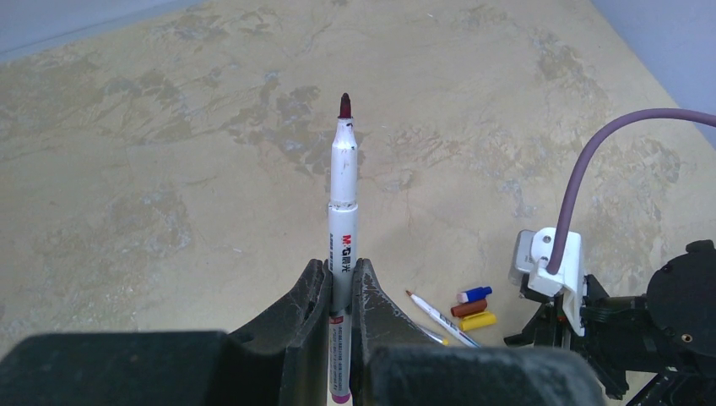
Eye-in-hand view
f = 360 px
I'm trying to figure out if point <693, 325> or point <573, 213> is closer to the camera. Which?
point <693, 325>
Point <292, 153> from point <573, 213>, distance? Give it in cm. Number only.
37.7
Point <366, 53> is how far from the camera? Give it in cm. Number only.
49.9
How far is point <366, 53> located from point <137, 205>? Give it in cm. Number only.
34.3
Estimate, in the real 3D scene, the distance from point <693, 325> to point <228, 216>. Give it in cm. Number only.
39.6
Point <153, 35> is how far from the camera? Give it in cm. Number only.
45.3
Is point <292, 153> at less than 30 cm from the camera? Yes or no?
no
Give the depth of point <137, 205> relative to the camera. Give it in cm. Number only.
39.0
